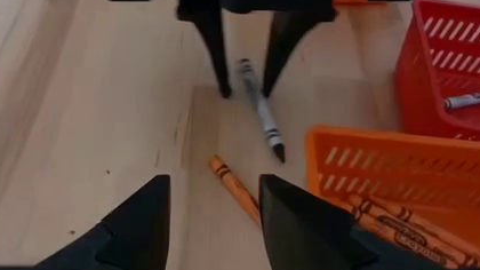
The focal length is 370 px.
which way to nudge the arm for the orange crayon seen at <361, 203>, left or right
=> That's right.
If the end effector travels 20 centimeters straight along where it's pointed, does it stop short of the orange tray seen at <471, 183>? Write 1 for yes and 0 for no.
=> 0
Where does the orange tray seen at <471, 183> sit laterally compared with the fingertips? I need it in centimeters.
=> For the orange tray seen at <471, 183>: 15.8 centimeters right.
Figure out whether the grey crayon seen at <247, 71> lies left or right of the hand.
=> I'm going with right.
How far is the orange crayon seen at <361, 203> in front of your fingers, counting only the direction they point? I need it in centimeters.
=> It's 10.0 centimeters.
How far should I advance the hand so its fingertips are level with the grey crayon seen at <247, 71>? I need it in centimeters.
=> 19.2 centimeters from the fingertips.
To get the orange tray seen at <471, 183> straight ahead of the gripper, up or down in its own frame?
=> To aim directly at the orange tray seen at <471, 183>, the end effector must shift, in its own frame, down.
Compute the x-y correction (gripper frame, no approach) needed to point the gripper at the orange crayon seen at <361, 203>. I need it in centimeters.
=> The sideways and vertical offset from the gripper's axis to the orange crayon seen at <361, 203> is 9.6 centimeters right and 6.3 centimeters down.
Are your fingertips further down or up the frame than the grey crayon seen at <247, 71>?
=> The fingertips are further down in the frame.
